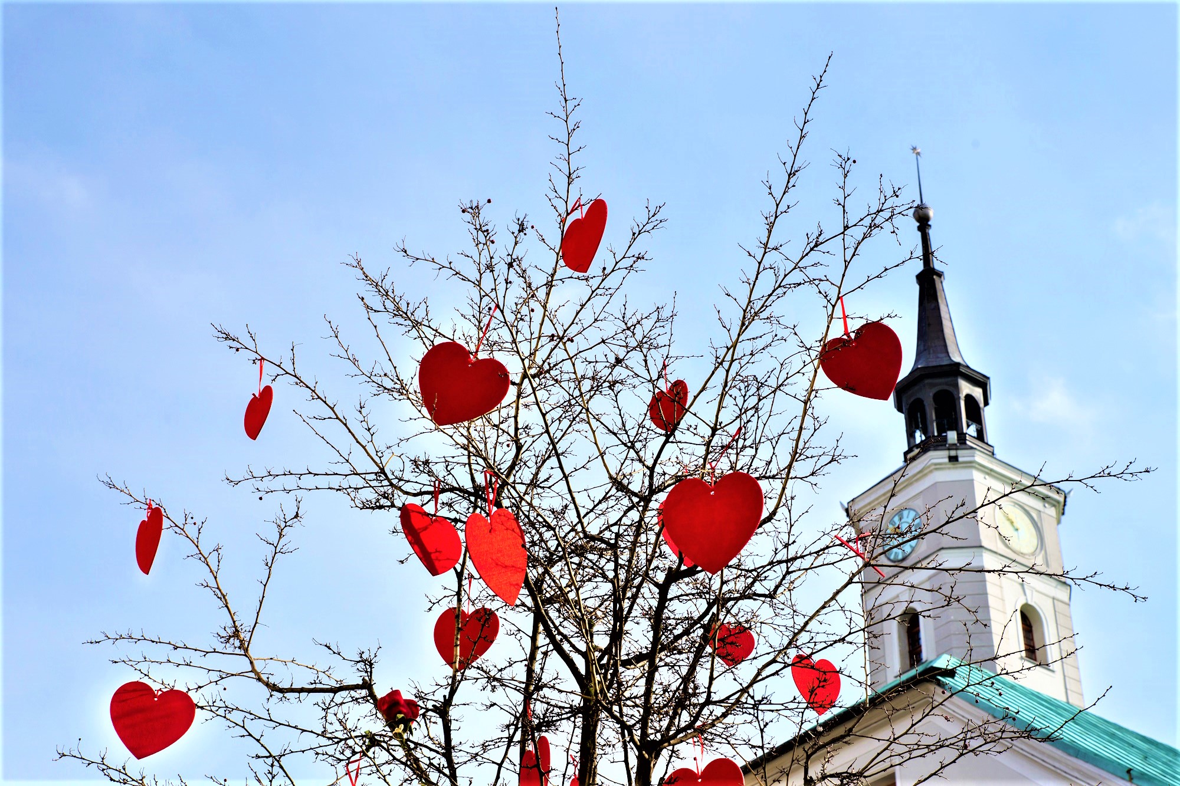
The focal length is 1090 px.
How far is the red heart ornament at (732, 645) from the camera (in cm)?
369.5
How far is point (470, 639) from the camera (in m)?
3.764
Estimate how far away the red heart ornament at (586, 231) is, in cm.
371.7
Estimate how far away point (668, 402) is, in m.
3.689
